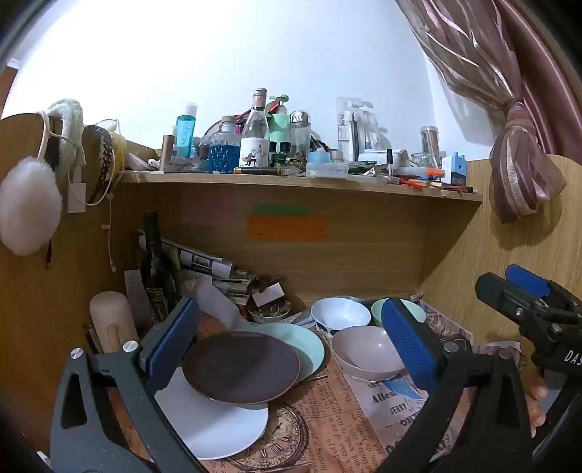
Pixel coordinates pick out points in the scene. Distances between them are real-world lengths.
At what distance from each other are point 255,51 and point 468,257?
0.79 meters

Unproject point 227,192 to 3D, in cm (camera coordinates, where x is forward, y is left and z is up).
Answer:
(54.2, 15.9, 10.7)

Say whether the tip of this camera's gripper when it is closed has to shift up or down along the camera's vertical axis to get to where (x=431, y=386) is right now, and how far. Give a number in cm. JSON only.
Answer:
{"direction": "down", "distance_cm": 1.8}

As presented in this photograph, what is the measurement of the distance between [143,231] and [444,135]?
0.86 metres

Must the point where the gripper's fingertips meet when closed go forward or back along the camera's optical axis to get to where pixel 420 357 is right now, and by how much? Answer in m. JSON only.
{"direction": "back", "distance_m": 0.067}

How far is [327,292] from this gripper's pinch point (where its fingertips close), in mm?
502

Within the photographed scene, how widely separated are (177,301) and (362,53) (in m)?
0.82

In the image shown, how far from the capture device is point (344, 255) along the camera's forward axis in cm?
59.0

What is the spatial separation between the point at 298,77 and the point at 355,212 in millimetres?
409

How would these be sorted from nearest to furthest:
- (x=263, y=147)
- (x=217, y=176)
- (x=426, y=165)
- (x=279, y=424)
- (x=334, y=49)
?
(x=279, y=424) → (x=217, y=176) → (x=263, y=147) → (x=426, y=165) → (x=334, y=49)

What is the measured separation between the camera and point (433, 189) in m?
0.35

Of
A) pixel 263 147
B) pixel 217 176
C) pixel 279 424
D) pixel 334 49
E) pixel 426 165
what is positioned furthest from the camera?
pixel 334 49

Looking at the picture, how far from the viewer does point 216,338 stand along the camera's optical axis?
384mm

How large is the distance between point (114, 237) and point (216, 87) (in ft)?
1.51

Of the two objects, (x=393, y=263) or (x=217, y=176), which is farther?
(x=393, y=263)

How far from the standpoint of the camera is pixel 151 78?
0.46 meters

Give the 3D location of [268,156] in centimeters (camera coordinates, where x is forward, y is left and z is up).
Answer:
(37.4, 3.8, 13.6)

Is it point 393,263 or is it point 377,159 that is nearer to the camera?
point 377,159

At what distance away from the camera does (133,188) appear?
1.320 ft

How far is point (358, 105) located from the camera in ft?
1.57

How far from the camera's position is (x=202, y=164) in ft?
1.27

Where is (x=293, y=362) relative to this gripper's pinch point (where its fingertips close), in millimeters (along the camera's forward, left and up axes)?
(205, -4, -183)

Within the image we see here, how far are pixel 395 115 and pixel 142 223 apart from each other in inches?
29.32

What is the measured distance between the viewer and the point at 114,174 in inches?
11.13

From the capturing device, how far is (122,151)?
29.6 centimetres

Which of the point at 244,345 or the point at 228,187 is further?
the point at 228,187

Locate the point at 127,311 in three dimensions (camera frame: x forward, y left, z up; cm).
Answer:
(28.9, 27.8, -13.1)
